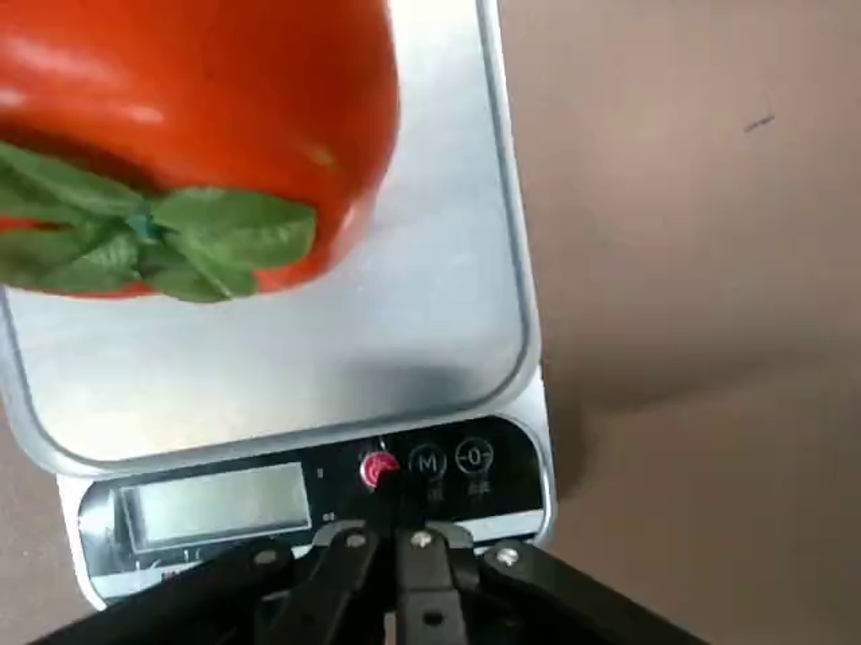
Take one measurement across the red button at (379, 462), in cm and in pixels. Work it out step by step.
Physical size ≈ 1.2 cm
Endpoints: (361, 479), (390, 454)
Size in pixels = √((390 − 361)² + (479 − 454)²) = 38 px
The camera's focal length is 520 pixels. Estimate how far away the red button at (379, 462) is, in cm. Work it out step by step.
Depth = focal length × physical size / size in pixels = 520 × 1.2 / 38 = 16.4 cm
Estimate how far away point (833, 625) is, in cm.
19.2
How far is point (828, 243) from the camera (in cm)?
18.1
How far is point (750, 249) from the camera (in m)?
0.180
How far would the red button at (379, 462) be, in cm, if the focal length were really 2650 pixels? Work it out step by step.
Depth = focal length × physical size / size in pixels = 2650 × 1.2 / 38 = 83.7 cm
